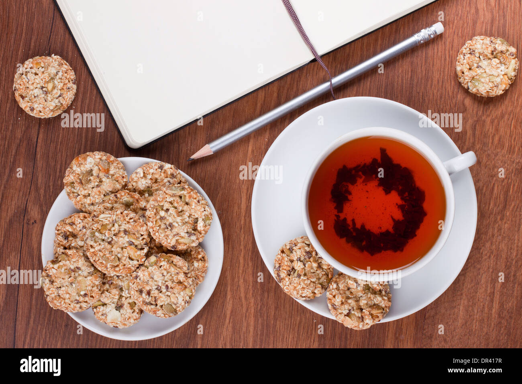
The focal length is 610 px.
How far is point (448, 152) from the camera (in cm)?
37.6
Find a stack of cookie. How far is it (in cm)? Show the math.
Position in the image: (128, 241)
Endpoints: (95, 315), (162, 163)
Apparent span = sqrt((162 - 95)**2 + (315 - 163)**2) = 166 px
Actual span ~ 10.7 cm
Depth = focal length * actual span / apparent span = 610 * 10.7 / 166 = 39.3 cm
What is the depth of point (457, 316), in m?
0.430
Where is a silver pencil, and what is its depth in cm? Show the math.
Position in the image: (320, 91)
Endpoints: (187, 160), (441, 24)
Apparent span = sqrt((441 - 187)**2 + (160 - 24)**2) = 288 px
Actual span ~ 19.8 cm
Depth = focal length * actual span / apparent span = 610 * 19.8 / 288 = 41.9 cm
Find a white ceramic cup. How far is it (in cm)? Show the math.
Position in the image: (437, 168)
Endpoints: (320, 254), (472, 152)
Apparent span = sqrt((472 - 320)**2 + (254 - 152)**2) = 183 px
Actual span ~ 10.5 cm
Depth = focal length * actual span / apparent span = 610 * 10.5 / 183 = 35.0 cm
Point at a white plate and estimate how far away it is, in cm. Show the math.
Position in the image: (302, 156)
Endpoints: (272, 144), (467, 254)
Apparent span = sqrt((467 - 272)**2 + (254 - 144)**2) = 224 px
Actual span ~ 14.1 cm
Depth = focal length * actual span / apparent span = 610 * 14.1 / 224 = 38.4 cm
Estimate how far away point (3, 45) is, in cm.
43.1
